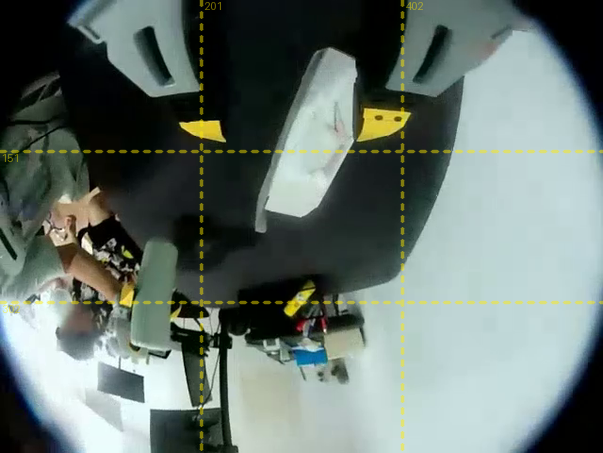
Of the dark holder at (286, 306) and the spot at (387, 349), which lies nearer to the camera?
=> The dark holder at (286, 306), it seems.
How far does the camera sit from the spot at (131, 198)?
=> Depth: 26.5 centimeters.
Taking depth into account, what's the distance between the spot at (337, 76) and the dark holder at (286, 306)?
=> It comes to 48.8 centimeters.
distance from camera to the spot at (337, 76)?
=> Roughly 14.2 centimeters.
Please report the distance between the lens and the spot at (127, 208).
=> About 27.6 centimeters.
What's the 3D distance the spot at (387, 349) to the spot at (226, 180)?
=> About 84.4 centimeters apart.
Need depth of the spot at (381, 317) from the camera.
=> 73.6 centimeters.
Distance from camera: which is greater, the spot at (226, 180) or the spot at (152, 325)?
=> The spot at (226, 180) is further.
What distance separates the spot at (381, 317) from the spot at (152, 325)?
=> 81.8 centimeters or so.
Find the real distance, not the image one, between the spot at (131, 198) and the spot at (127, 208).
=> It's about 3.1 centimeters.
